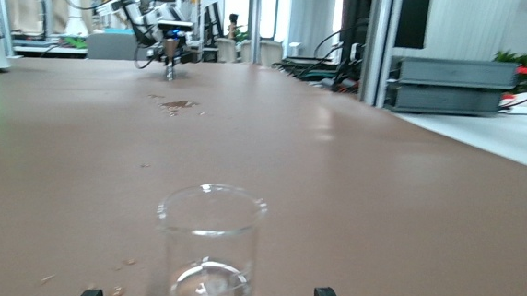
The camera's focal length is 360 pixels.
What's the approach-axis offset to the cup at (208, 221) from the fingertips? 0.117 m
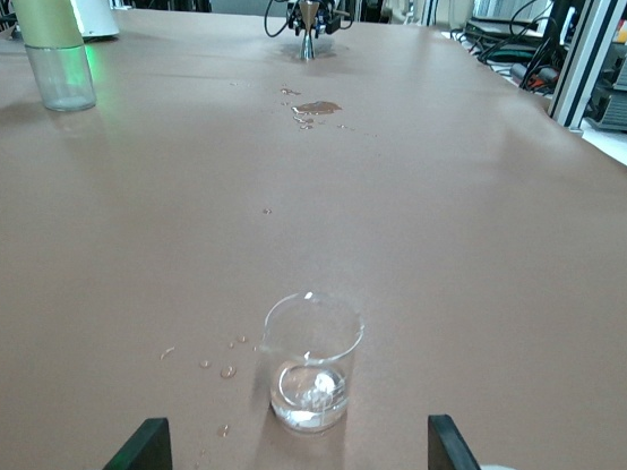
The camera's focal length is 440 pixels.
What's the approach-axis offset to the cup at (312, 329) from the fingertips? 0.141 m
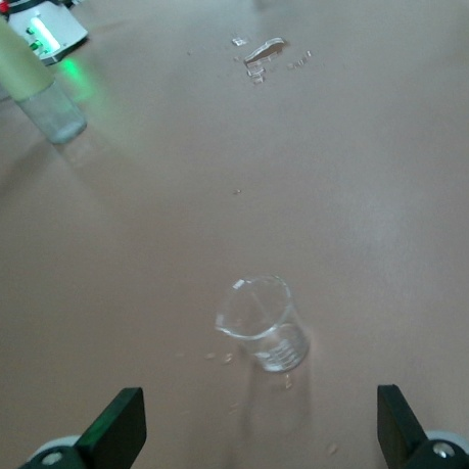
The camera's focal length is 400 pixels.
What's the approach-axis offset to the cup at (258, 314) from the fingertips? 0.169 m
